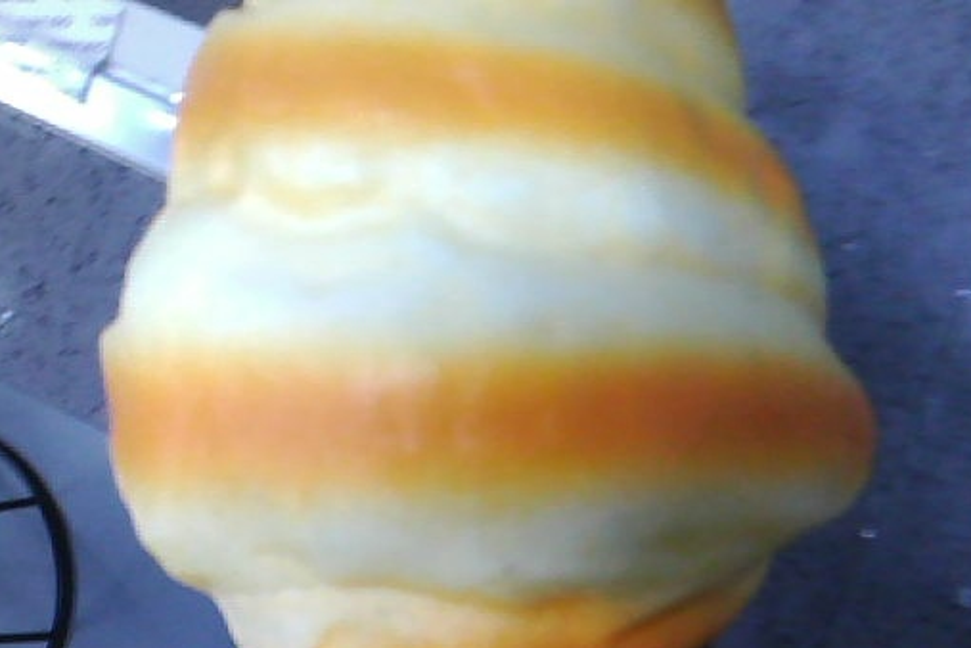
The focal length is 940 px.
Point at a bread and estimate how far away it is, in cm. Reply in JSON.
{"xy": [483, 397], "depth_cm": 7.1}
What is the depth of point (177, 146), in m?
0.088
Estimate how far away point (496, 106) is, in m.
0.076
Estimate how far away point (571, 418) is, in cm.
7.3
